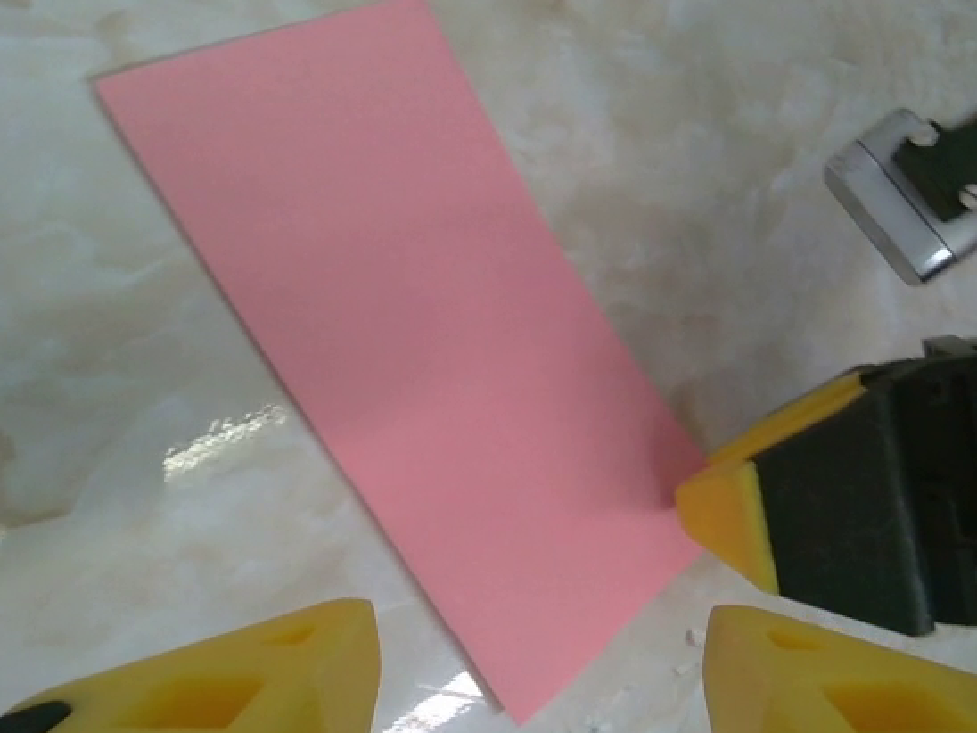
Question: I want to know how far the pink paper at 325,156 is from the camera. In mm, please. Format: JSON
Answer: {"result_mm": 185}

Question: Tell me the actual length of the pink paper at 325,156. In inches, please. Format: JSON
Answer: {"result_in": 7.8}

